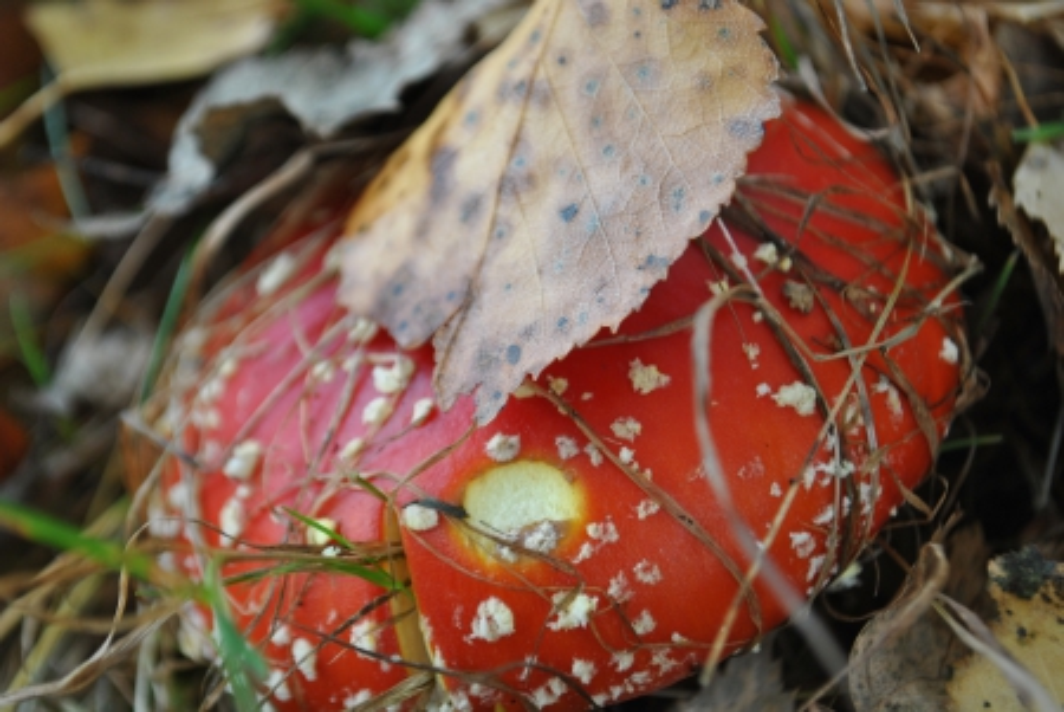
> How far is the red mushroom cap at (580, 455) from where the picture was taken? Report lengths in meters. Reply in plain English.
The red mushroom cap at (580, 455) is at a depth of 0.18 m.
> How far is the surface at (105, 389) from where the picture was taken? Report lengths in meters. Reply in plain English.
The surface at (105, 389) is at a depth of 0.26 m.
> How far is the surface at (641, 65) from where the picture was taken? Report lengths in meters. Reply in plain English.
The surface at (641, 65) is at a depth of 0.18 m.
